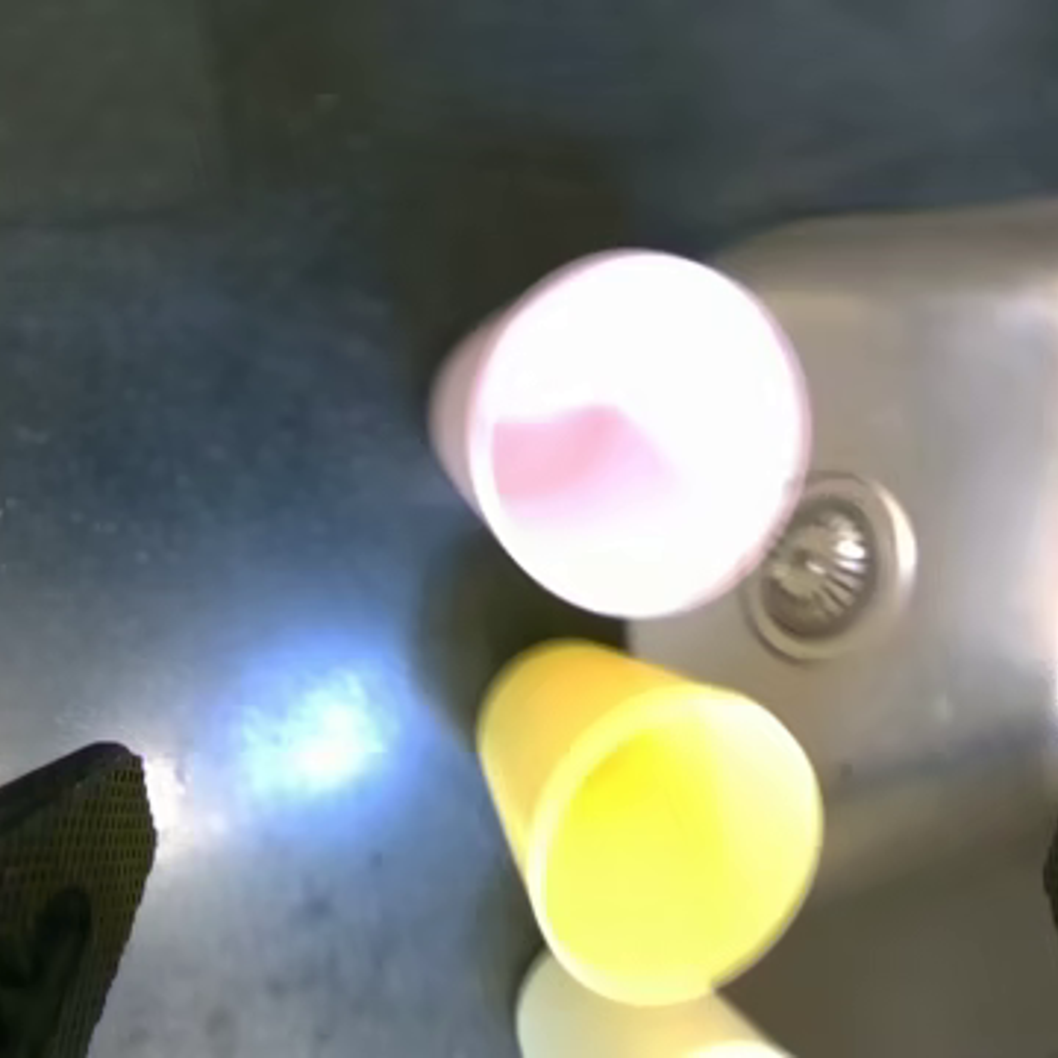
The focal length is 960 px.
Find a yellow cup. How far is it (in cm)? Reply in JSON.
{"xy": [650, 780], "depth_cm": 27.3}
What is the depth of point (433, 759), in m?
0.288
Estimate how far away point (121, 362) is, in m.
0.239
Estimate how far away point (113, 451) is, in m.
0.242
